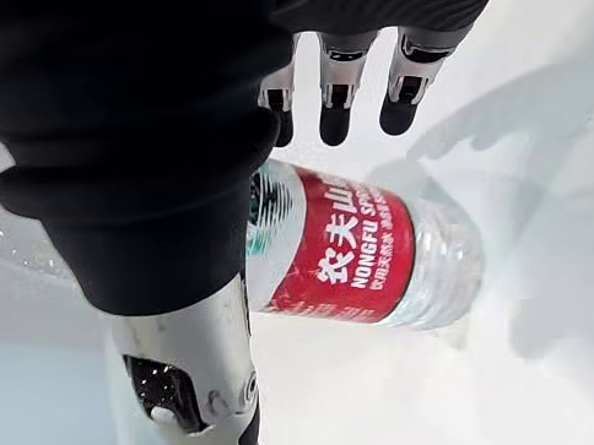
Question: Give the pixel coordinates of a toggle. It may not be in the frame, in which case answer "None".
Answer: None

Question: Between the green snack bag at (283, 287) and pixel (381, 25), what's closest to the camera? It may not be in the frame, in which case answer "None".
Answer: None

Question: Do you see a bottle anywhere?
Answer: yes

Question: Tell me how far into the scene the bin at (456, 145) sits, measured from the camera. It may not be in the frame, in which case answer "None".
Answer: None

